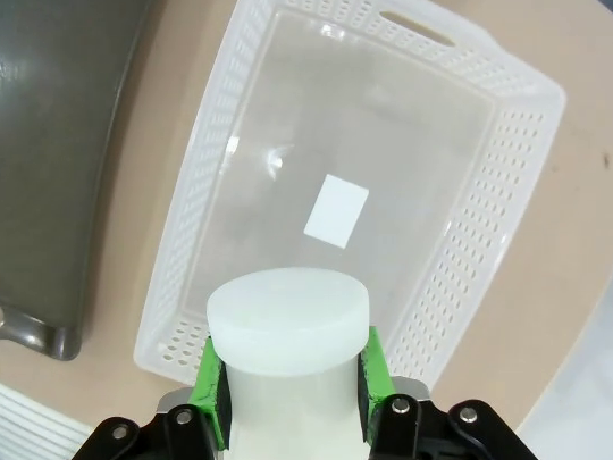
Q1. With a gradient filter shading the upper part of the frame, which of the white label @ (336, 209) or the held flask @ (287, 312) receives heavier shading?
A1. the white label

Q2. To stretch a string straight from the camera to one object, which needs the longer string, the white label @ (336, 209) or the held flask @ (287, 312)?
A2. the white label

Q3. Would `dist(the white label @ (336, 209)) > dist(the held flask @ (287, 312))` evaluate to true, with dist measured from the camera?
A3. yes

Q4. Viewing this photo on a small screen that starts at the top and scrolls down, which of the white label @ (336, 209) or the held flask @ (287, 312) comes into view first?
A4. the white label

